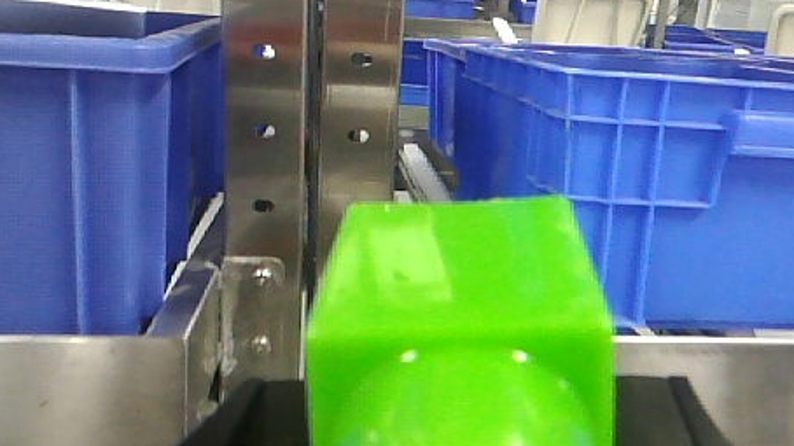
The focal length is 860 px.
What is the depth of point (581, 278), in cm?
9.0
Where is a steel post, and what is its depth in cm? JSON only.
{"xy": [361, 88], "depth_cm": 54.4}
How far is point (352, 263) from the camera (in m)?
0.096
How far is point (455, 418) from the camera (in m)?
0.076
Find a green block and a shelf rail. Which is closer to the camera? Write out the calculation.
Green block: at (457, 334), depth: about 8.3 cm
Shelf rail: at (53, 404), depth: about 44.6 cm
Comparison: 8.3 < 44.6
Closer: green block
